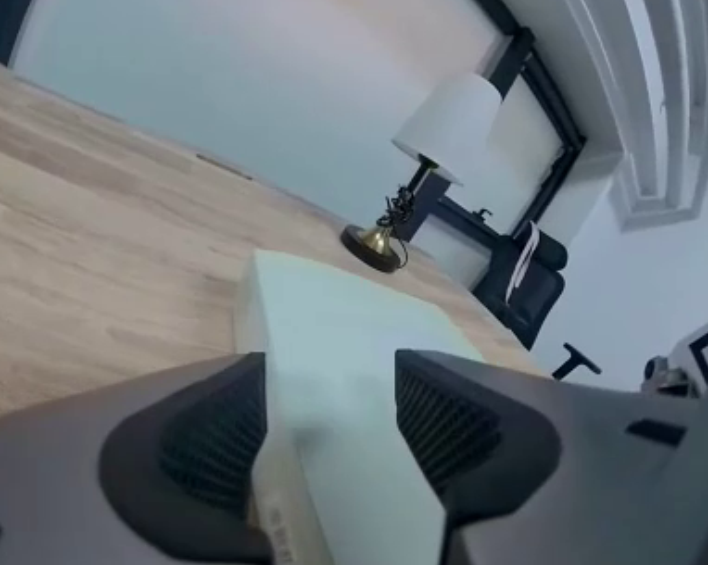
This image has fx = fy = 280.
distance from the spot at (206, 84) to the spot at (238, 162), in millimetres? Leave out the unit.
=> 268
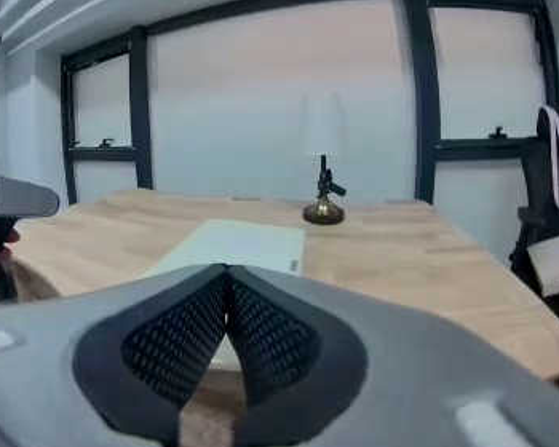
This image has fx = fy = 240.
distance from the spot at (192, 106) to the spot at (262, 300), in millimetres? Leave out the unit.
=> 1449
